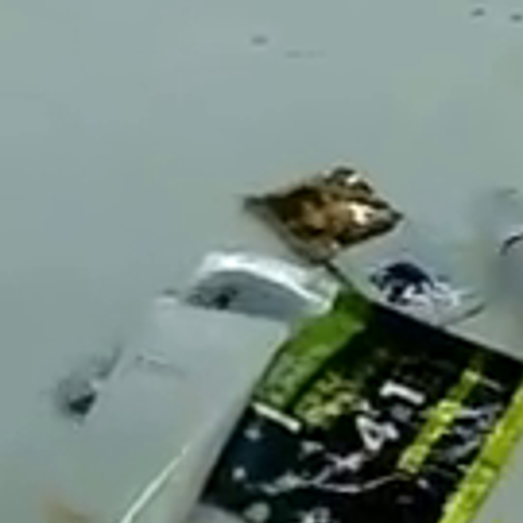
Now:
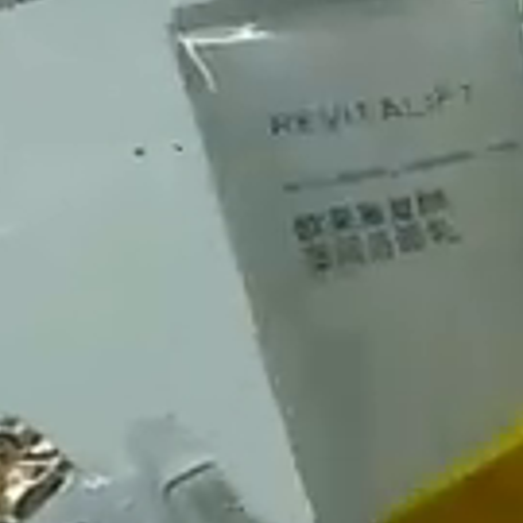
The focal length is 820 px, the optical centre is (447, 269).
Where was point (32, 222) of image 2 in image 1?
[375, 38]
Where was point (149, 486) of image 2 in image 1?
[481, 245]
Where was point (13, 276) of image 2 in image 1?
[355, 72]
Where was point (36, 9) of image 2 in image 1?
out of view
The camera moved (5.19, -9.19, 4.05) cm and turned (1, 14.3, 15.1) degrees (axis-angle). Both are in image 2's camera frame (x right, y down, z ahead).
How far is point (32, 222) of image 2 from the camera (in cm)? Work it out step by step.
Same point in image 1: (375, 38)
Lens distortion: too large to triangulate
Depth by eye ~ 53.1 cm
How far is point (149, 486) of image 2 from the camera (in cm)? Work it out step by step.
Same point in image 1: (481, 245)
Lens distortion: too large to triangulate
Depth by eye ~ 35.1 cm
